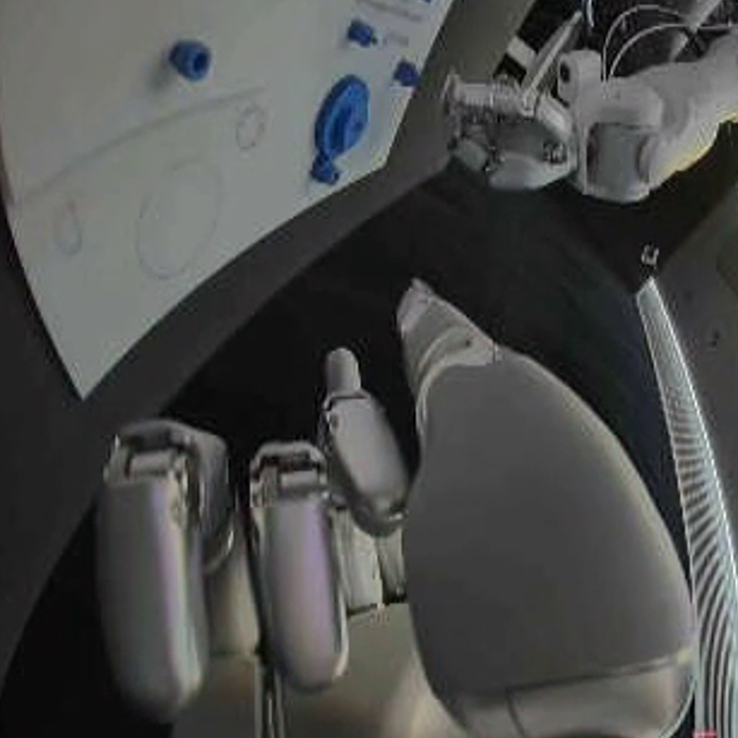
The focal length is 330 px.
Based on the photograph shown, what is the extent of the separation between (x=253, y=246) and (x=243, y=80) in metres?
0.132

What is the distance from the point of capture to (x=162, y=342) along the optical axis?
0.735 ft

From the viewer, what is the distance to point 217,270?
24.5 centimetres

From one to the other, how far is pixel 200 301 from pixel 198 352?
0.155 feet

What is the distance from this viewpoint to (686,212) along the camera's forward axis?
1729mm

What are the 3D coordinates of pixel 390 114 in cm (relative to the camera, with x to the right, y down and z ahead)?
(1.5, -23.7, 33.9)

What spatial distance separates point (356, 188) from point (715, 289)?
2469mm

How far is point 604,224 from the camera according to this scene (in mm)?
2159

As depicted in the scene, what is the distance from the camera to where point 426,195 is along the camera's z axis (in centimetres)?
138.6

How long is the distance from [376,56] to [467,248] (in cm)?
115.7

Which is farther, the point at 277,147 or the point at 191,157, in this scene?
the point at 277,147

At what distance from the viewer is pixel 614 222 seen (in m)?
2.112

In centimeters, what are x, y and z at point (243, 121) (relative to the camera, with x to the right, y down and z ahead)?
(-8.1, -12.1, 17.7)

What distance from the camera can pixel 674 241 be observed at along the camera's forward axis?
6.191ft

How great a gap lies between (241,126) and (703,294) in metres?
2.655

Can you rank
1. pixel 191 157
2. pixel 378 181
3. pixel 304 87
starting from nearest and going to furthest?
pixel 191 157
pixel 304 87
pixel 378 181

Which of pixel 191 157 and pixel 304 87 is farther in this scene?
pixel 304 87

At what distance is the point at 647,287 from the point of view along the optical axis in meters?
2.103

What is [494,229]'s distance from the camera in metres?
1.509

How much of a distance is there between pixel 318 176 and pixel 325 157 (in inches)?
0.60

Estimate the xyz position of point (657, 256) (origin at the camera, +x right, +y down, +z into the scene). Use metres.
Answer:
(2.430, -0.883, 2.022)

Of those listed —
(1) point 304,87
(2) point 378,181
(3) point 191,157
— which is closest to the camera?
(3) point 191,157

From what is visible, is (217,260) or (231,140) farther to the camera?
(217,260)
